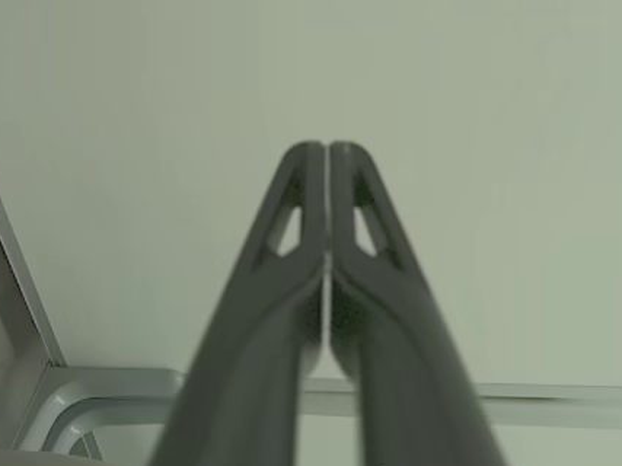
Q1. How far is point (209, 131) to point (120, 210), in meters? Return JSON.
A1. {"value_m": 0.149}

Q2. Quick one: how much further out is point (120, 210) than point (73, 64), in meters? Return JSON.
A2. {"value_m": 0.115}

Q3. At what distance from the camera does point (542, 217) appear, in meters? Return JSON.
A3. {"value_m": 0.709}

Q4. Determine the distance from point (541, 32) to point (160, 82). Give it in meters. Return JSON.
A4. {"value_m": 0.342}

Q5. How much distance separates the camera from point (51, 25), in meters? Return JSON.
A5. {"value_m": 0.618}

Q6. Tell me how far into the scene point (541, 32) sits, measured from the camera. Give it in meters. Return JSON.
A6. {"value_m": 0.576}

